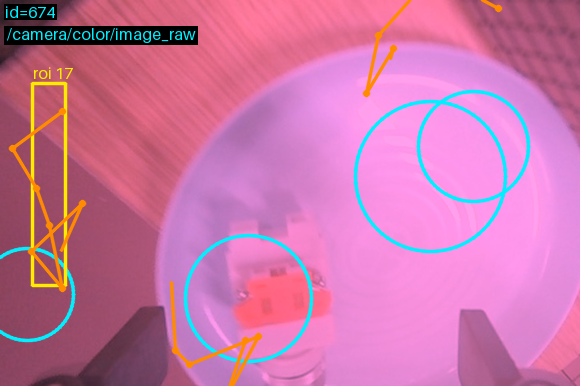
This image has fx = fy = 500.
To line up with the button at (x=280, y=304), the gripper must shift left.
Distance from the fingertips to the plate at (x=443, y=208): eight centimetres.
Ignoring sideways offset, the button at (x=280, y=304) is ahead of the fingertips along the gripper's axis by one centimetre.
